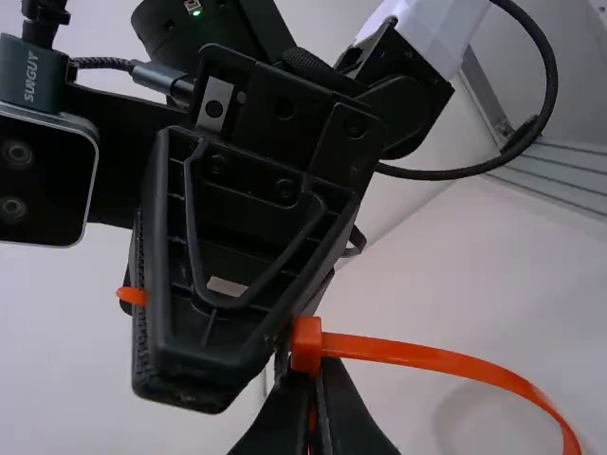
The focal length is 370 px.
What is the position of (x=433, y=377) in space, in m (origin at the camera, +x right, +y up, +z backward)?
(0.181, -0.217, -0.546)

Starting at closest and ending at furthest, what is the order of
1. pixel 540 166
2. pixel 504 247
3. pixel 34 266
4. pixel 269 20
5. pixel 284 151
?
pixel 284 151 < pixel 269 20 < pixel 34 266 < pixel 504 247 < pixel 540 166

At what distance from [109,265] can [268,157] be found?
586 mm

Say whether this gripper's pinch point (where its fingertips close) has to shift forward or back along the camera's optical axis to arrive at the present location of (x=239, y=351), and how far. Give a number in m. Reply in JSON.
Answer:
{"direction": "back", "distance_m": 0.034}

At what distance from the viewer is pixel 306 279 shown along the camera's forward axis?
0.08m

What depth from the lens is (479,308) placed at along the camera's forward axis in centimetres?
58.6

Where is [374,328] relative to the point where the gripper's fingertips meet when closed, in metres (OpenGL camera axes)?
(0.120, -0.153, -0.619)

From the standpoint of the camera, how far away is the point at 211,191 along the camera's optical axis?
0.11m

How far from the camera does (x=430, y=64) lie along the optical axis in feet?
0.71

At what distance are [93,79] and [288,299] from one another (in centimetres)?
84.9

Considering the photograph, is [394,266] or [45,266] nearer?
[45,266]

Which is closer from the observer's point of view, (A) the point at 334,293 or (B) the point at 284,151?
(B) the point at 284,151

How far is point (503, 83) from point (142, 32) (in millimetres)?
862

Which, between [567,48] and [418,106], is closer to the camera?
[418,106]

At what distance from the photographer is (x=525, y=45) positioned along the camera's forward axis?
814mm

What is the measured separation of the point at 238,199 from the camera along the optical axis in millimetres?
111

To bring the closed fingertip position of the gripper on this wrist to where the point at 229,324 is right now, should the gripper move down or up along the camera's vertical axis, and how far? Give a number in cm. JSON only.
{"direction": "up", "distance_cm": 1.8}

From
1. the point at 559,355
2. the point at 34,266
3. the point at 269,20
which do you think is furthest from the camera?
the point at 34,266

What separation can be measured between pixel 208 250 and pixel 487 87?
0.89 metres

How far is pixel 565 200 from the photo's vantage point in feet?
2.02

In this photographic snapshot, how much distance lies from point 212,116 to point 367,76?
0.361 feet

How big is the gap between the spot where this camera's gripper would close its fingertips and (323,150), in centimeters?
6.6

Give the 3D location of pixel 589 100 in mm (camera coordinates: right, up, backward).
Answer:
(695, 328, -918)

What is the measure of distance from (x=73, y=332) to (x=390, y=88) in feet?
2.14

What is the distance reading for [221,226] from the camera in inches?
4.45

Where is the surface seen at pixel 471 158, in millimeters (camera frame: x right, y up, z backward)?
(394, 178, -907)

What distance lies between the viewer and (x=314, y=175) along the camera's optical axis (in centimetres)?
12.1
